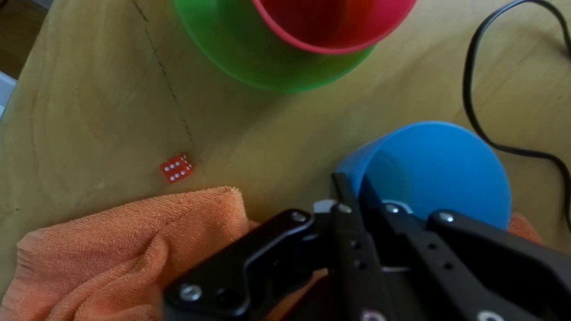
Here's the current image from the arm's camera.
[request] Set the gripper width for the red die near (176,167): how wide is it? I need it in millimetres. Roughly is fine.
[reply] approximately 19 millimetres
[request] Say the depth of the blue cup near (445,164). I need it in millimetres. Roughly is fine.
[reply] approximately 187 millimetres
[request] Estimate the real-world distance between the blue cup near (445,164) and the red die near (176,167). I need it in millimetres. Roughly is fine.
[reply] approximately 168 millimetres
